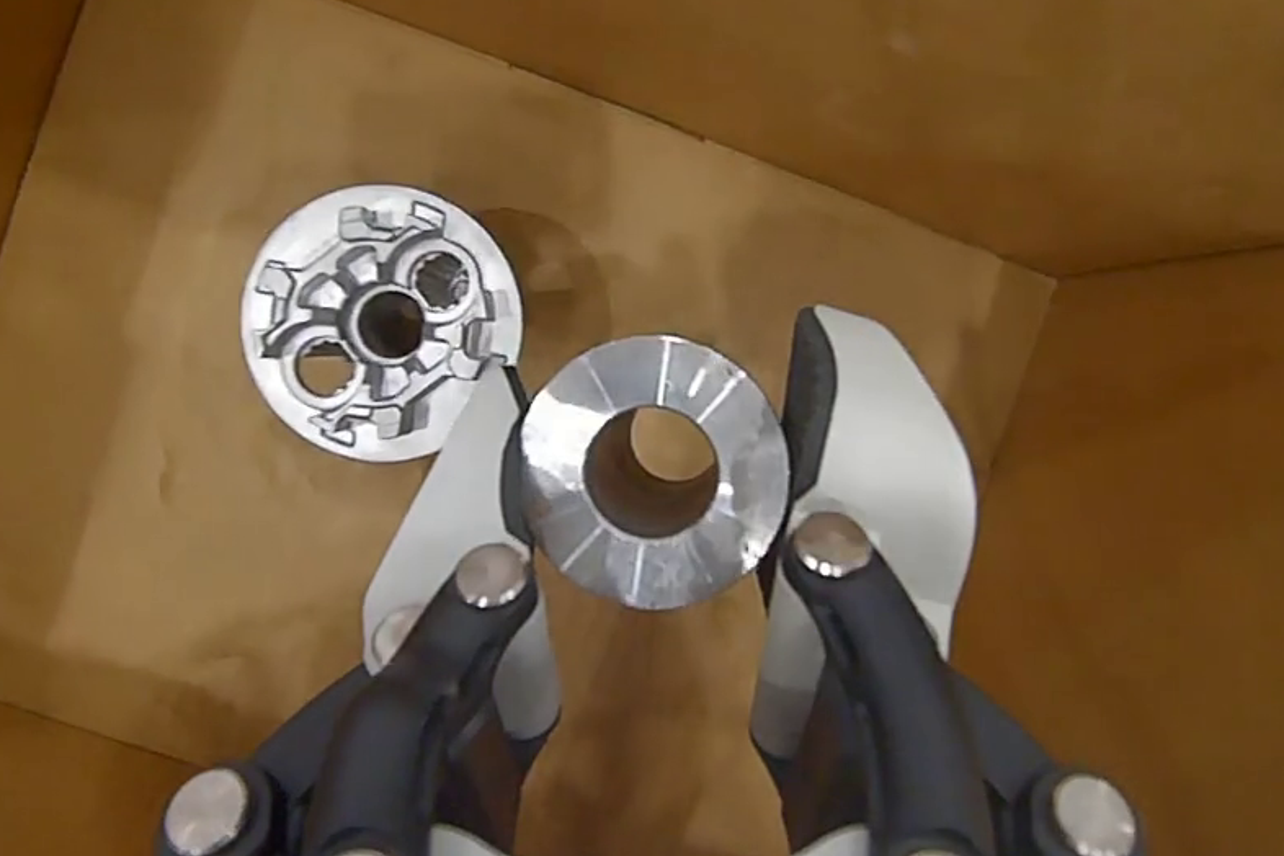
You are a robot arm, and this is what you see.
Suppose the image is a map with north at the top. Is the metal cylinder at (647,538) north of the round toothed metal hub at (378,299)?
No.

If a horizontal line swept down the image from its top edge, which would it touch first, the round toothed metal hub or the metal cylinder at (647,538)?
The round toothed metal hub.

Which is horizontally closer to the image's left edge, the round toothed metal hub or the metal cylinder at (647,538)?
The round toothed metal hub.

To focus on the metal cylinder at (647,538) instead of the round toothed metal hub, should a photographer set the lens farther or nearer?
Nearer.

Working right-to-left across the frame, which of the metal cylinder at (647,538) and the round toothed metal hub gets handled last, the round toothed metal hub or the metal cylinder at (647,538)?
The round toothed metal hub.

